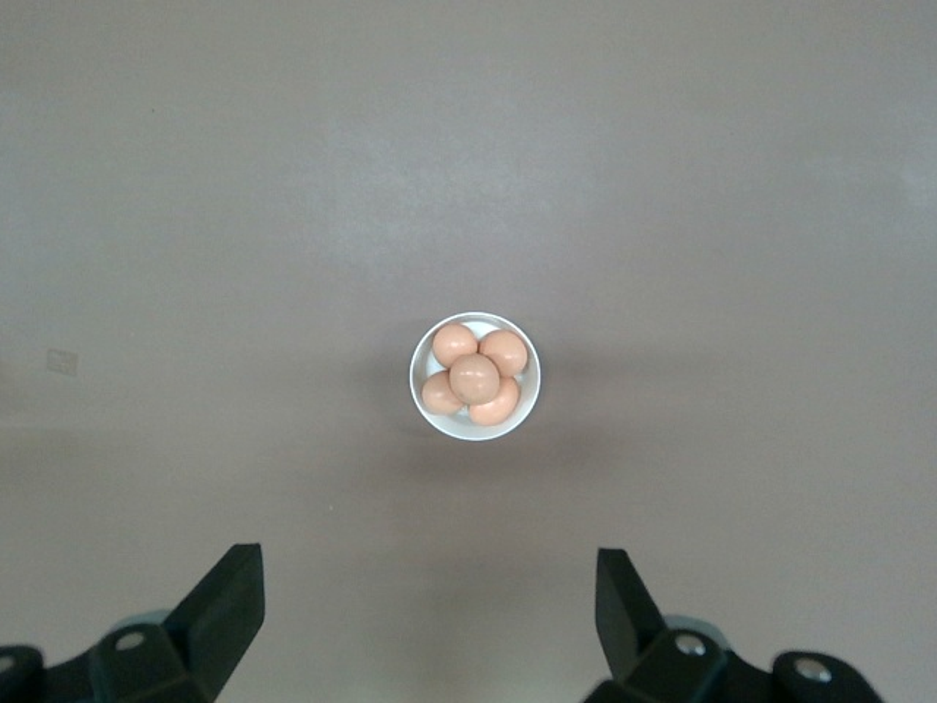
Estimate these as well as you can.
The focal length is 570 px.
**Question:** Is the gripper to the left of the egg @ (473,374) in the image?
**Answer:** yes

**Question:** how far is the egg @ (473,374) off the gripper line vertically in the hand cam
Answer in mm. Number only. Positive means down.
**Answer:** -3

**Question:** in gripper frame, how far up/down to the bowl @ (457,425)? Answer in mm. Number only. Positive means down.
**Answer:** 50

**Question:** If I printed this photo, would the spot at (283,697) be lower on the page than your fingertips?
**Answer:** yes

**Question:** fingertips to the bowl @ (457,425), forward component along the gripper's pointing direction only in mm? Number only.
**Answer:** 366

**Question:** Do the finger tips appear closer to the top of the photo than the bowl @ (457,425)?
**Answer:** no

